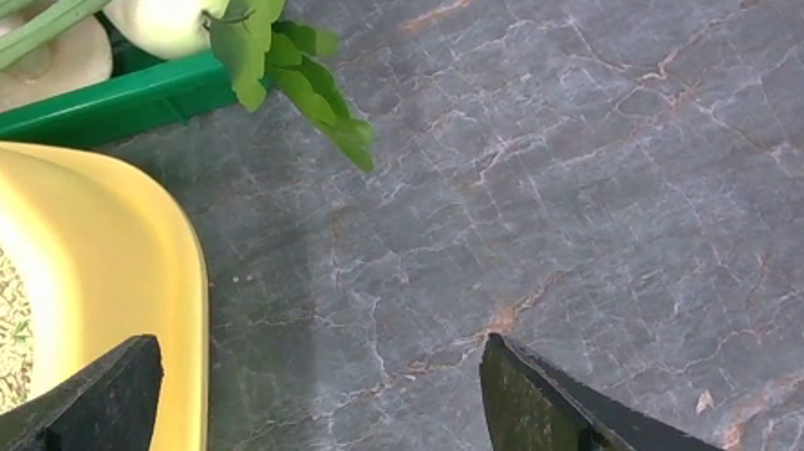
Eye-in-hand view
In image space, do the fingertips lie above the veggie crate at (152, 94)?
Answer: no
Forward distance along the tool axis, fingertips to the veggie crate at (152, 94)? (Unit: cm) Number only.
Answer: 19.5
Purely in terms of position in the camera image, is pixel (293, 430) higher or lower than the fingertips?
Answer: lower
